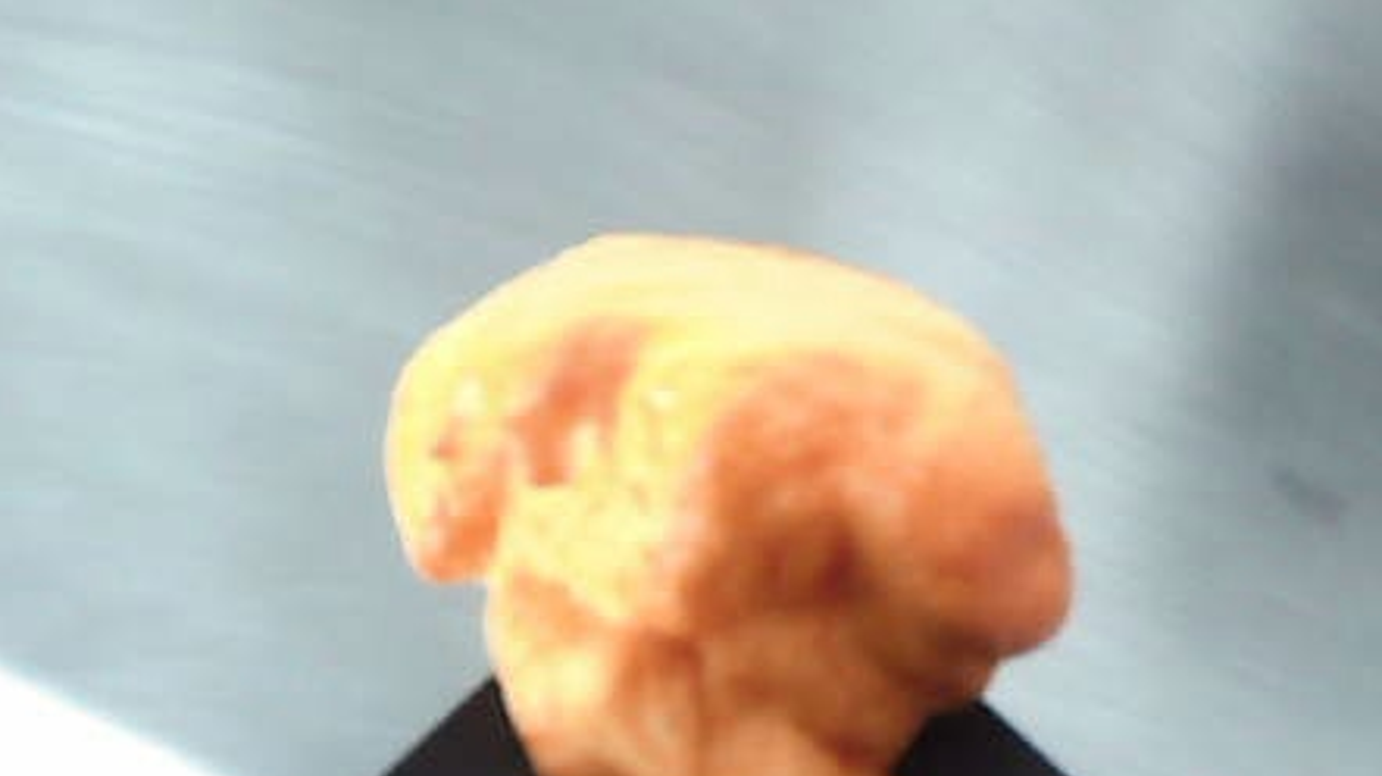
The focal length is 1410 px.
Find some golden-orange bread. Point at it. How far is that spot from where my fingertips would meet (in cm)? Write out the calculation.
Where the fingertips would meet: at (724, 650), depth ≈ 12.3 cm
Golden-orange bread: at (733, 533), depth ≈ 8.3 cm
Forward = object depth - fingertip depth = 8.3 - 12.3 = -4.0 cm
Right of the fingertips ≈ 0.0 cm
Down from the fingertips ≈ -1.7 cm
Total distance = √(forward² + right² + down²) = √((-4.0)² + 0.0² + (-1.7)²) = 4.3 cm
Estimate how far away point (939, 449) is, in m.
0.085
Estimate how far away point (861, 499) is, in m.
0.085
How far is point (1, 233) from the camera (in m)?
0.370
